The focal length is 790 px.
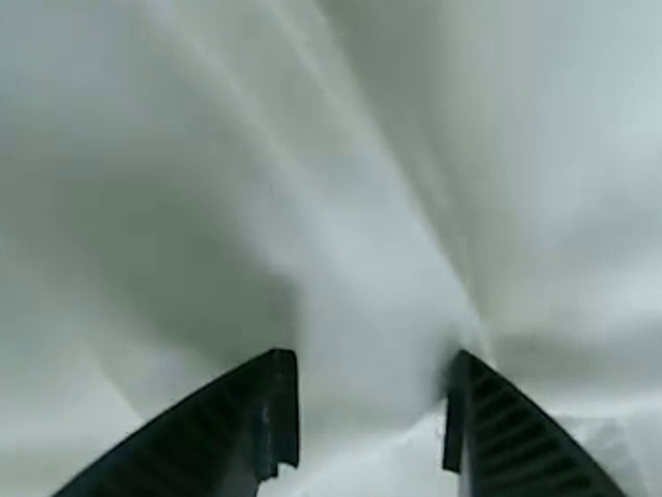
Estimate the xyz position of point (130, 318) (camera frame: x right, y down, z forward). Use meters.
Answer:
(-0.034, 0.012, 0.135)

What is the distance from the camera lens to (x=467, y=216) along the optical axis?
12.3 cm

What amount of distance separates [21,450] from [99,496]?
0.058 meters

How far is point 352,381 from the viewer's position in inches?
5.33

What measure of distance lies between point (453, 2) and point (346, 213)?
1.37 inches

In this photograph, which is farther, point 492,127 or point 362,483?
point 362,483

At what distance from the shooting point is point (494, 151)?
0.118 m

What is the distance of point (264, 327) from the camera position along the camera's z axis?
5.26 inches

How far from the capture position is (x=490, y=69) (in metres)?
0.113

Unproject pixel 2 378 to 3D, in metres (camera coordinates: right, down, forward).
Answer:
(-0.058, 0.023, 0.140)

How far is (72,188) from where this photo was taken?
0.125 meters

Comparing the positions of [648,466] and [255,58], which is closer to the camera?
[255,58]

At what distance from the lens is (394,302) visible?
128 mm

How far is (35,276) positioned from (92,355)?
0.017 metres

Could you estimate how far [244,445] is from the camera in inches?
4.46

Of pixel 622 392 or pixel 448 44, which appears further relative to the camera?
pixel 622 392

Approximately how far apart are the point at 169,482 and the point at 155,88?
0.056 meters

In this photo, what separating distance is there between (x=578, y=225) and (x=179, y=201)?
0.062 metres

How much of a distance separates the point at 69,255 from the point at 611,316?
8.9 cm

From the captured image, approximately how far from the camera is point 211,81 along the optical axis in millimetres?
117

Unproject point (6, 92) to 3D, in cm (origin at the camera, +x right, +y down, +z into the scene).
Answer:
(-4.8, -2.3, 11.8)
